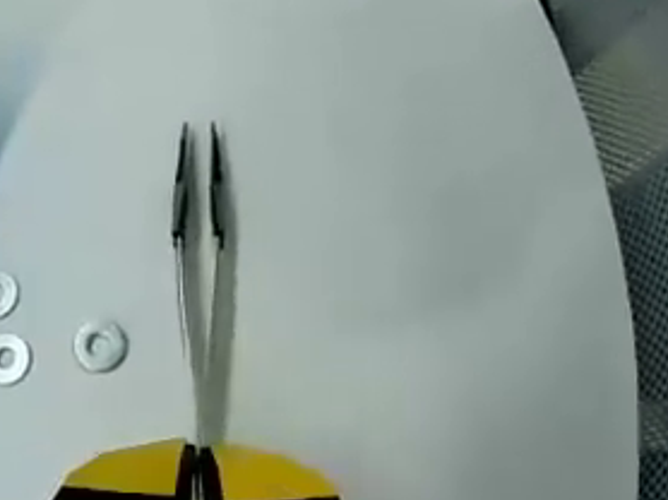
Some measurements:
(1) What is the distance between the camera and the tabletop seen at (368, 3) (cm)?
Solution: roughly 21 cm
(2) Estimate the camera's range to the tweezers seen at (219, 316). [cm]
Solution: roughly 14 cm
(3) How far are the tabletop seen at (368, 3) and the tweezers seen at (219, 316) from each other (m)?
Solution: roughly 0.16 m
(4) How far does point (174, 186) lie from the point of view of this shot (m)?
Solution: roughly 0.16 m
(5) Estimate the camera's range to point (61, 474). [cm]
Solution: roughly 12 cm
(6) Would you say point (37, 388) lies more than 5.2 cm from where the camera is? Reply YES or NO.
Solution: YES
